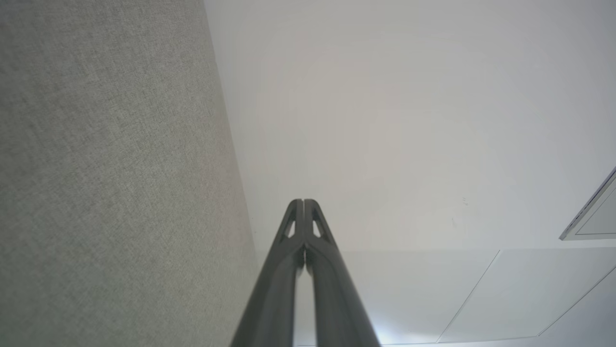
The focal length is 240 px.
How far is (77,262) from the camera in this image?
126mm

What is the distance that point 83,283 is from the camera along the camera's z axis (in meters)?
0.13

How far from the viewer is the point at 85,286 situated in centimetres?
13.1

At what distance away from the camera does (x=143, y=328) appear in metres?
0.17

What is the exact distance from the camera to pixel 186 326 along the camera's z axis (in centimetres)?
23.2

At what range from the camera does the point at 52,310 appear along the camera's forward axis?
0.11m

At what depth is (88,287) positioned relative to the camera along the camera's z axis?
0.13m
